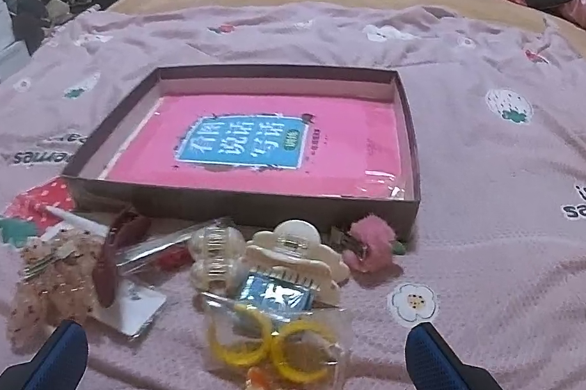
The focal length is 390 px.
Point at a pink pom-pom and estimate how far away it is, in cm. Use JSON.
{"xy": [372, 231], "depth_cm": 24.9}
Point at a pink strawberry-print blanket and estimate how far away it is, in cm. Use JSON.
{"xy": [571, 263], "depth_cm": 22.2}
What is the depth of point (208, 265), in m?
0.25
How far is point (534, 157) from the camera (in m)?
0.31
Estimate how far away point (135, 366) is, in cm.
22.4
